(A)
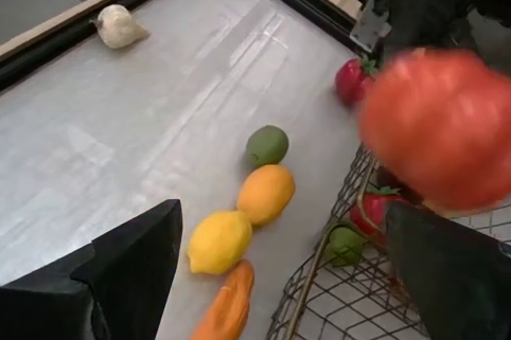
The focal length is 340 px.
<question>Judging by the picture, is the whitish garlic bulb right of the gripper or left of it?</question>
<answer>left</answer>
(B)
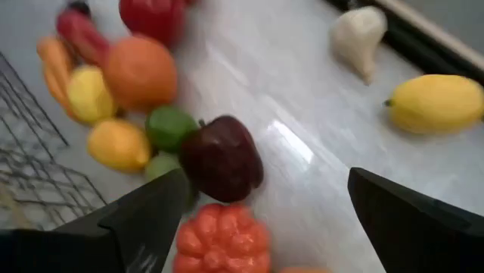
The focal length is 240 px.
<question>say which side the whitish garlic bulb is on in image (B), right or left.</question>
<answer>right</answer>
